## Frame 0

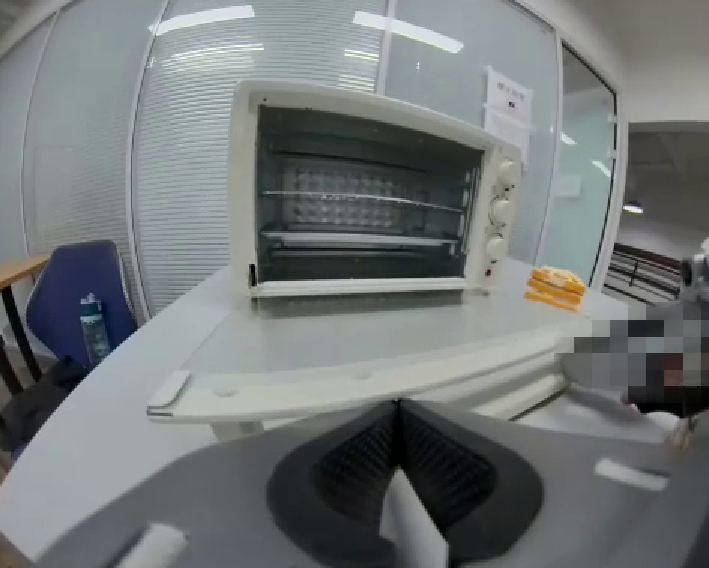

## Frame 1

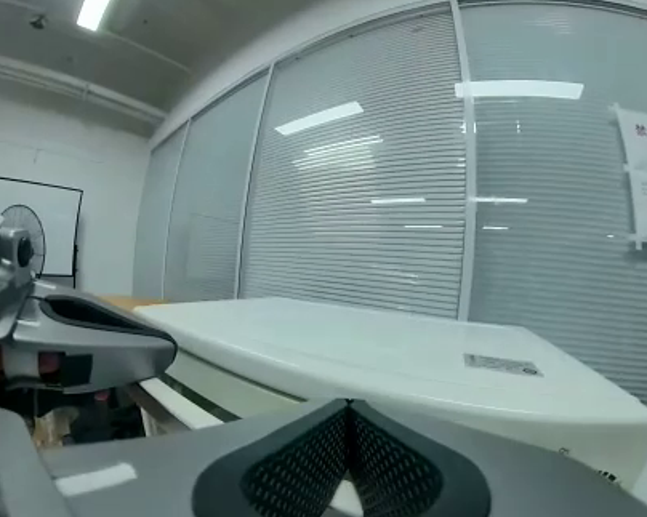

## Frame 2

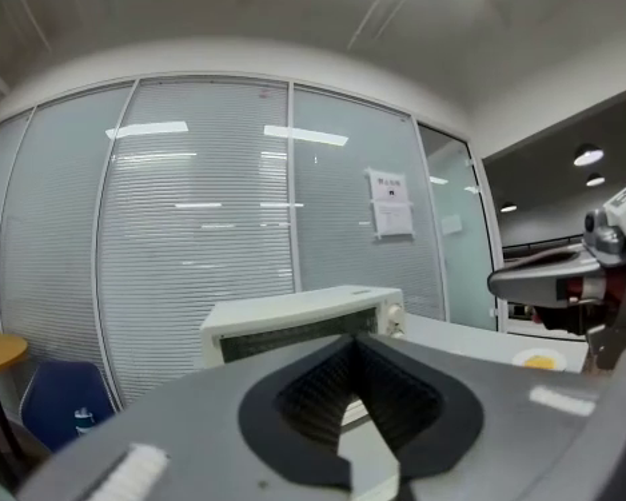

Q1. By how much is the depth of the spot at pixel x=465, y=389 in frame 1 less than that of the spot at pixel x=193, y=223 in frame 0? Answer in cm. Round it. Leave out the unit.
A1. 75

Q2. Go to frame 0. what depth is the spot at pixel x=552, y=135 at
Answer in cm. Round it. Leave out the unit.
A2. 87

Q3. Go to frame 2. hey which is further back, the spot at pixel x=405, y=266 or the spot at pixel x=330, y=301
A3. spot at pixel x=405, y=266

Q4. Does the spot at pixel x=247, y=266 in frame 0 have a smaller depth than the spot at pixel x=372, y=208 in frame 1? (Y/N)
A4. Y.

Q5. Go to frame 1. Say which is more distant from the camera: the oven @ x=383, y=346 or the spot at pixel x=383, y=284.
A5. spot at pixel x=383, y=284

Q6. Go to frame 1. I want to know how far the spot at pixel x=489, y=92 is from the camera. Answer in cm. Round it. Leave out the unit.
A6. 64

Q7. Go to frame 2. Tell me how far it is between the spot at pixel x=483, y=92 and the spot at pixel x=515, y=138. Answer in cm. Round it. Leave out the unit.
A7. 76

